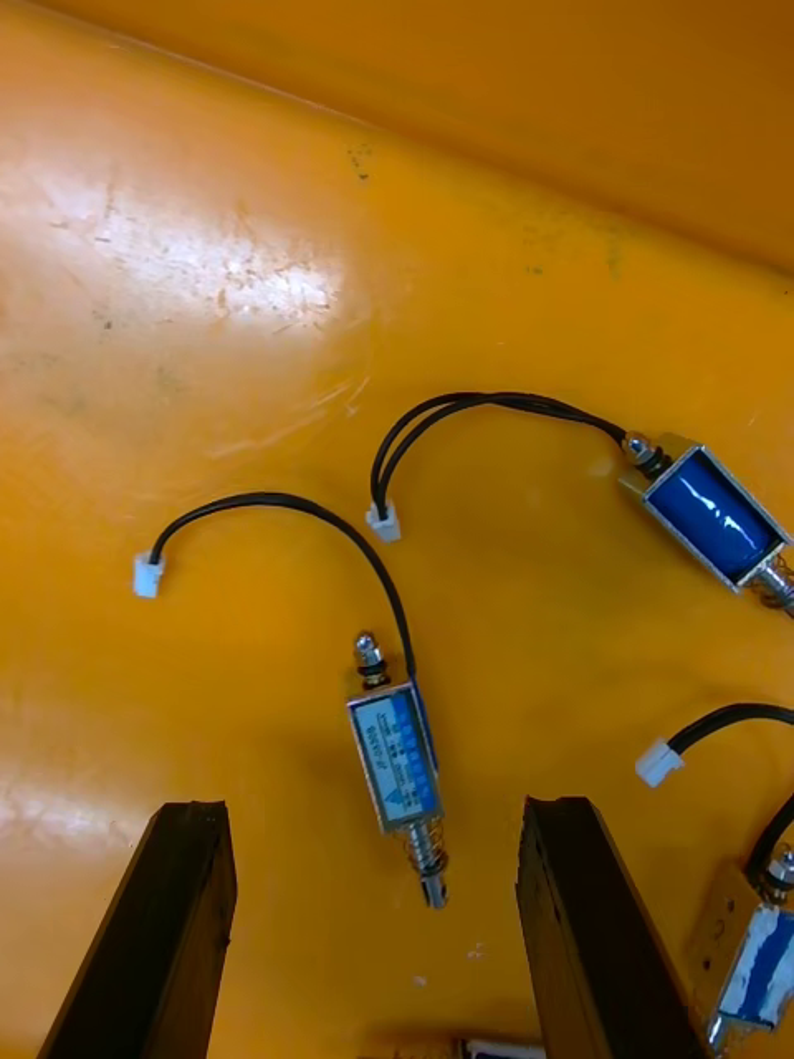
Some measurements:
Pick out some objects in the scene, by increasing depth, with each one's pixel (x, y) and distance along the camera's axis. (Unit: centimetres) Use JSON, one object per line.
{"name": "blue solenoid", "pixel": [675, 479], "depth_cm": 12.3}
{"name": "blue solenoid", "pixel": [389, 723], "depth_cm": 13.1}

